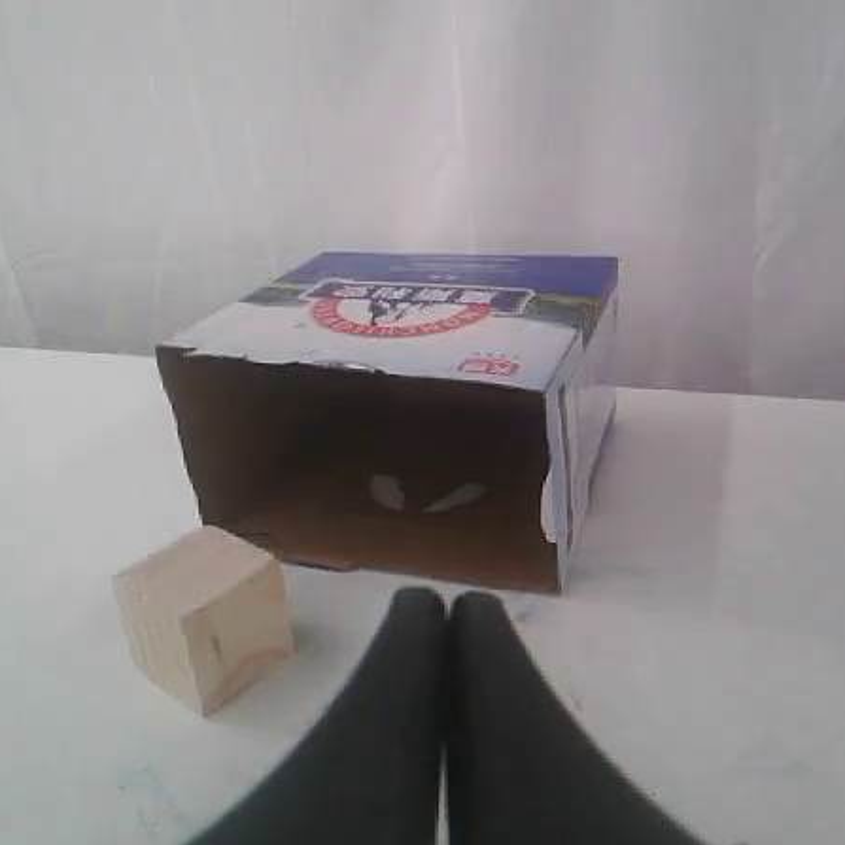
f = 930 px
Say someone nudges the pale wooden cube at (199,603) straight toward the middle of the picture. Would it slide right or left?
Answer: right
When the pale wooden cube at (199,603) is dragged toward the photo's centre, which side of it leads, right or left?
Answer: right
